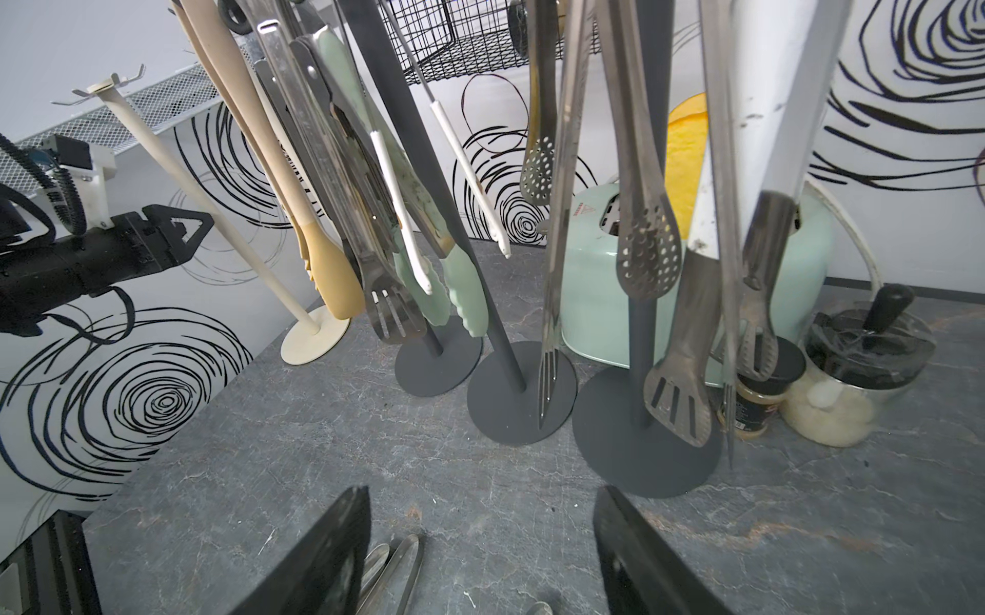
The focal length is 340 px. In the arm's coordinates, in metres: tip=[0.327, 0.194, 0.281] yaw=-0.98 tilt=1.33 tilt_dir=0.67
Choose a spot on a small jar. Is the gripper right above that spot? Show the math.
Small jar: pixel (761, 395)
Going straight down, the gripper lands: below the picture
Gap right in the picture ≈ 0.171 m
Gap up in the picture ≈ 0.127 m
Picture right, in the arm's axes = (cos(yaw), sin(yaw)) = (cos(-0.98), sin(-0.98)) = (0.557, -0.830)
Picture up, in the arm's axes = (-sin(yaw), cos(yaw)) = (0.830, 0.557)
Move = gap right × picture right + gap up × picture up = 0.171 × (0.557, -0.830) + 0.127 × (0.830, 0.557) = (0.201, -0.071) m
Target = tip + move = (0.327, 0.194) + (0.201, -0.071) = (0.528, 0.123) m
Distance to move = √(0.201² + (-0.071)²) = 0.213 m
Lined up (within 0.02 m)? 0.213 ≥ 0.02, so no
